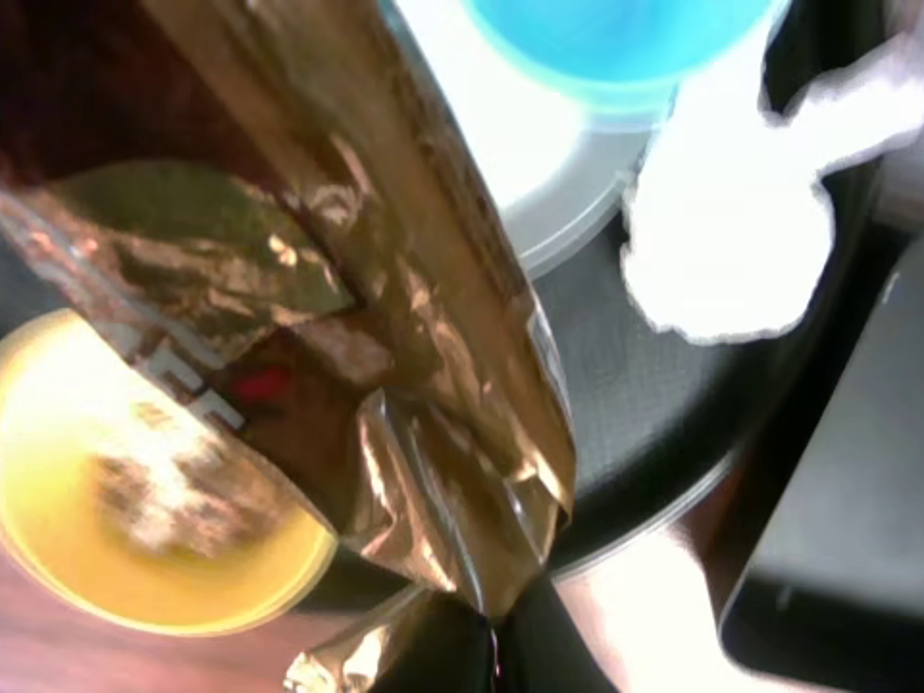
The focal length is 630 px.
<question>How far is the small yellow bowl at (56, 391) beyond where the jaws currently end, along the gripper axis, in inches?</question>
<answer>4.5</answer>
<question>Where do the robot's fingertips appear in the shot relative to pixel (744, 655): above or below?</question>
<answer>Above.</answer>
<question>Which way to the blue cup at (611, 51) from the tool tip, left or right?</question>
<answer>right</answer>
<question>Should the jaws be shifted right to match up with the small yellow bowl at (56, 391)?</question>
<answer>No.</answer>
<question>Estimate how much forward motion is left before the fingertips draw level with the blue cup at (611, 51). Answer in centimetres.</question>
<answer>14.3</answer>
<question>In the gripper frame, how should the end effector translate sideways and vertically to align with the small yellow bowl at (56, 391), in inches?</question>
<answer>6.0 to the left, 1.3 down</answer>
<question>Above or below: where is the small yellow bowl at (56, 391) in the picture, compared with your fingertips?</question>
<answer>Above.</answer>
